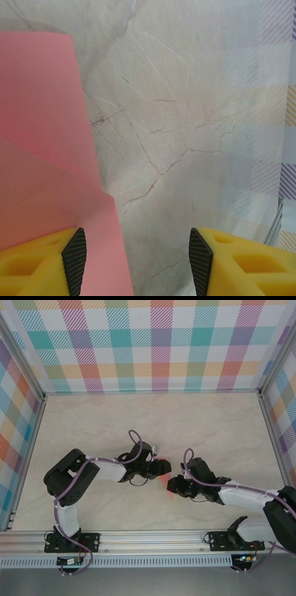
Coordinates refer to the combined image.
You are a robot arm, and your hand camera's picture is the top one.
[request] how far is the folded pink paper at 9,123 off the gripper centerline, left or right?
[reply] 3.9 cm to the left
